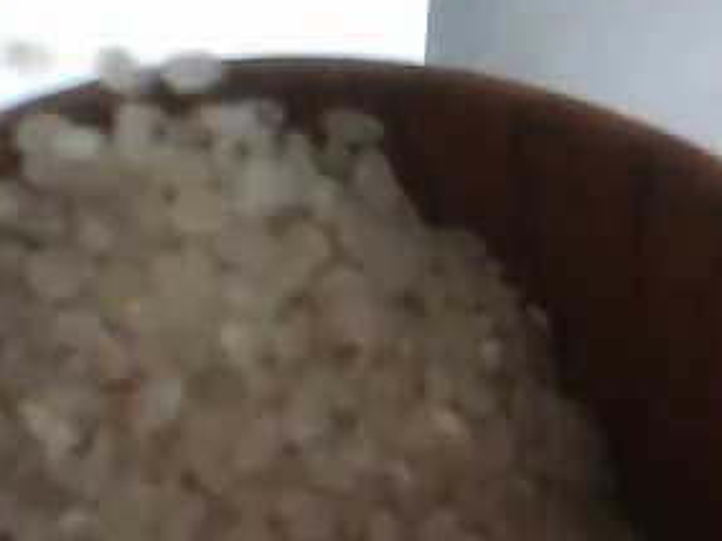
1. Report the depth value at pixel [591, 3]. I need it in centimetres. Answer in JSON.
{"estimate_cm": 38.9}
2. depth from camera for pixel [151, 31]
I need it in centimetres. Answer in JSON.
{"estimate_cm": 26.1}
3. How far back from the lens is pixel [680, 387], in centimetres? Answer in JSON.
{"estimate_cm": 11.0}
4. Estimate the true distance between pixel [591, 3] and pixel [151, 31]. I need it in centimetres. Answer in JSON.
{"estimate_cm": 17.5}
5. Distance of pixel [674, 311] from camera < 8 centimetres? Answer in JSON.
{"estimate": false}
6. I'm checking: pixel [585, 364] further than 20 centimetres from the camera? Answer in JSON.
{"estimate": false}
